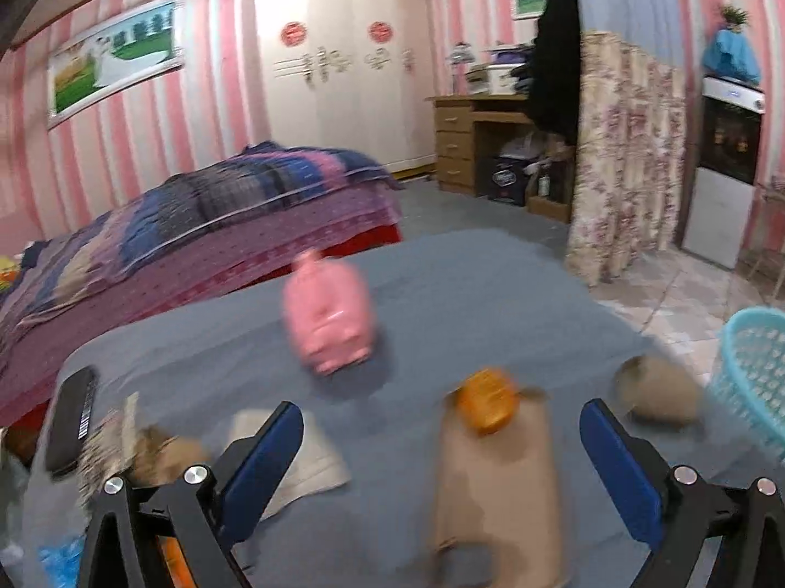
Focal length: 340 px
Let's figure out how wide the pink piggy bank near (328, 308) is. Give it in cm. Tell me briefly.

Close to 7 centimeters.

For this image, determine the depth of the pink piggy bank near (328, 308). Give it in cm. Tell me briefly.

It's 25 centimeters away.

